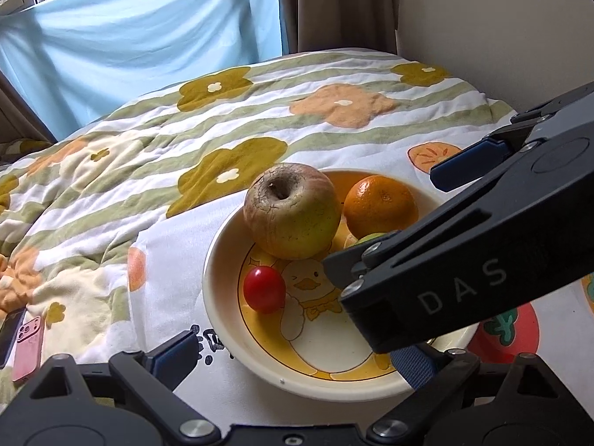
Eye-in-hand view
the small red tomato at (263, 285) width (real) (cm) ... 2.8
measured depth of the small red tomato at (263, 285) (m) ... 0.214
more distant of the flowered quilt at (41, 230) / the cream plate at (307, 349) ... flowered quilt
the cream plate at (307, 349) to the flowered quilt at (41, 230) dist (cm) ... 80.2
